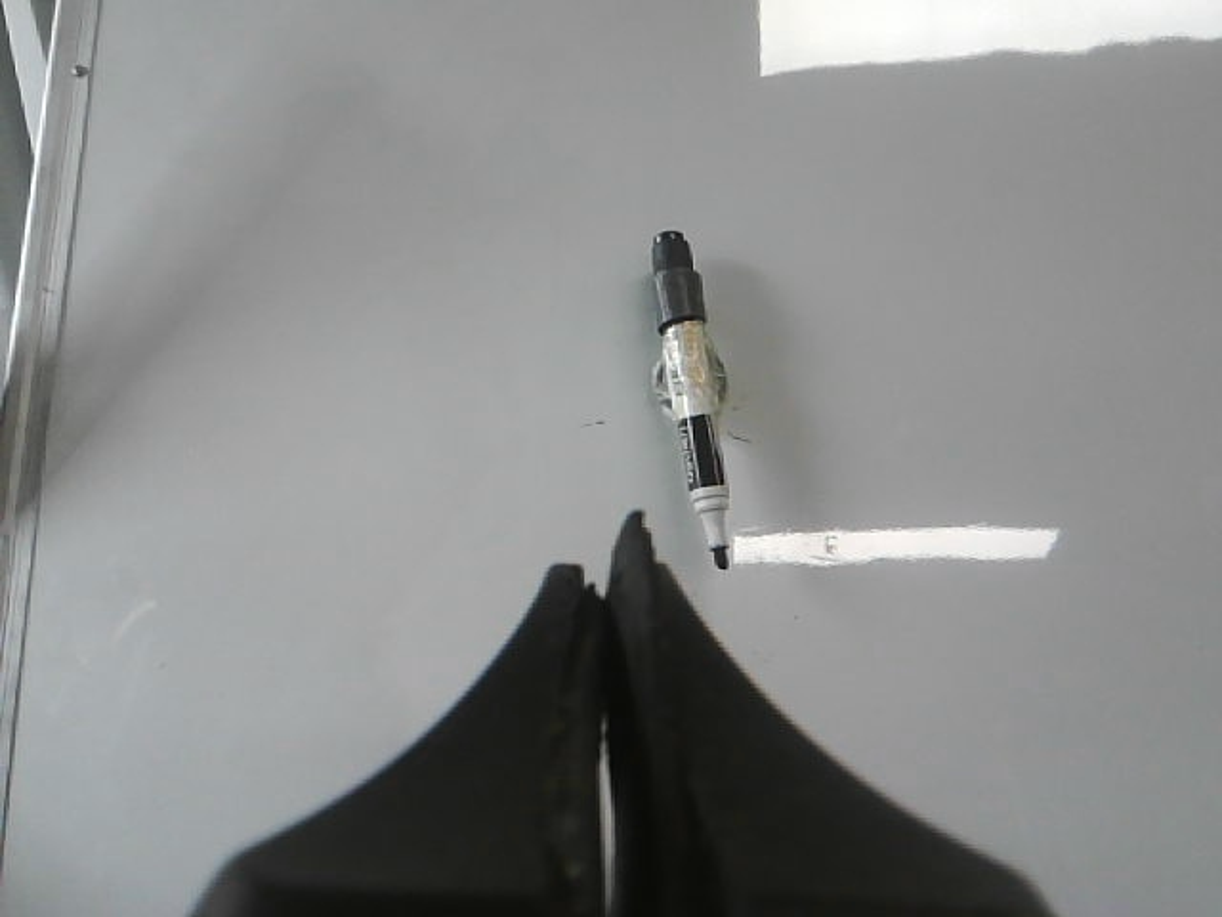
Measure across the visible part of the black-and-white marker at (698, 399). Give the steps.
Real size ≈ 2.6 cm
Endpoints: (660, 400), (726, 399)
Apparent size = √((726 − 660)² + (400 − 399)²) = 66 px
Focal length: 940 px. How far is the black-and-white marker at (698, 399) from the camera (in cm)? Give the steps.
Depth = focal length × real size ÷ apparent size = 940 × 2.6 ÷ 66 = 37.0 cm
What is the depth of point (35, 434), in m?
0.394
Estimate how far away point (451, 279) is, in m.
0.403
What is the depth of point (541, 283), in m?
0.401
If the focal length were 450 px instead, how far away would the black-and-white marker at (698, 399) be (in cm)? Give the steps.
Depth = focal length × real size ÷ apparent size = 450 × 2.6 ÷ 66 = 17.7 cm
